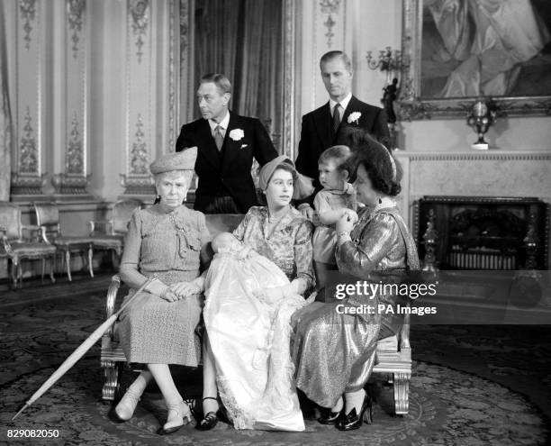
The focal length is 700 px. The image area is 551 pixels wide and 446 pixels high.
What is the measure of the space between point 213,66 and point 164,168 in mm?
6788

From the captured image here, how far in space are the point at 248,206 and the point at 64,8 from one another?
6187mm

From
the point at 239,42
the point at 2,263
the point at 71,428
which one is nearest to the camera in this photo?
the point at 71,428

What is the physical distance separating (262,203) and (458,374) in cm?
159

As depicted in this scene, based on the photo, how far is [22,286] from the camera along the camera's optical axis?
768 centimetres

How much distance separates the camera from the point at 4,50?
27.4 feet

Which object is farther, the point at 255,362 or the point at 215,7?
the point at 215,7

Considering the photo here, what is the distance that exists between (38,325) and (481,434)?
3.74m

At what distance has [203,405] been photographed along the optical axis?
3287 mm

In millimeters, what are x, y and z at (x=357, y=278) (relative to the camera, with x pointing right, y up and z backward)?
(390, -264, -3307)

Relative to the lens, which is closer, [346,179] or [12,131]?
[346,179]

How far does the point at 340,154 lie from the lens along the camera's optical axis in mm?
3588

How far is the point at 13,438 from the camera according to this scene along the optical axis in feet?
9.86

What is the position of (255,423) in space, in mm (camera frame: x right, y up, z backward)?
(-92, -903, -3158)

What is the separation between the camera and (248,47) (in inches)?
383

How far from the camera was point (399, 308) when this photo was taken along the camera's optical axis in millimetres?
3369

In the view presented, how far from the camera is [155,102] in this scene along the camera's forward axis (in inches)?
394

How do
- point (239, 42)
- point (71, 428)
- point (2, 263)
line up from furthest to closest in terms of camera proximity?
point (239, 42) → point (2, 263) → point (71, 428)

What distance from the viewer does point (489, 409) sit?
3.55 m

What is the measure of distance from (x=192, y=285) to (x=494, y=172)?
613cm

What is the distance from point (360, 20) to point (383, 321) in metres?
6.62

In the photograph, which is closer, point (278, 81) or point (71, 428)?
point (71, 428)

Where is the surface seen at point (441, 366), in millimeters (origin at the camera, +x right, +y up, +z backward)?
(1059, -913, -4457)
